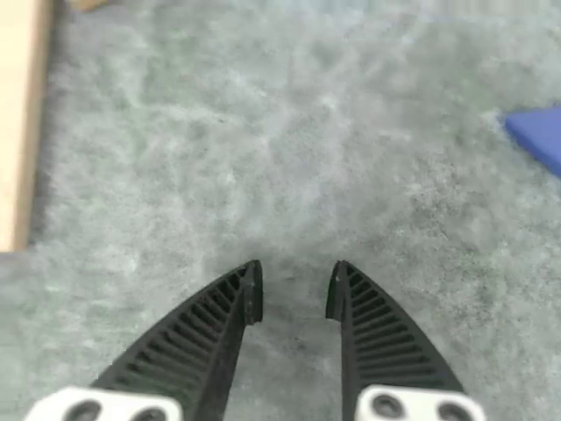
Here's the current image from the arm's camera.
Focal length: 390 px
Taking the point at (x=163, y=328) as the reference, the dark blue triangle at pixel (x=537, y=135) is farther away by 0.04 m.
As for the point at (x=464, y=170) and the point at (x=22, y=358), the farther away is the point at (x=464, y=170).
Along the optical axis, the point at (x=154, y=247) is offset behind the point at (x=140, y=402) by 0.05 m.
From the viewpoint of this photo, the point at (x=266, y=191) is 0.13 m away.
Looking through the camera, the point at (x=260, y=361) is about 0.12 m away.
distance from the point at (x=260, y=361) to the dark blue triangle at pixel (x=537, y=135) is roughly 0.12 m
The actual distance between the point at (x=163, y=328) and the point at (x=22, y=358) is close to 0.06 m.
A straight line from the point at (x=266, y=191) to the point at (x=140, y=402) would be 0.07 m long.
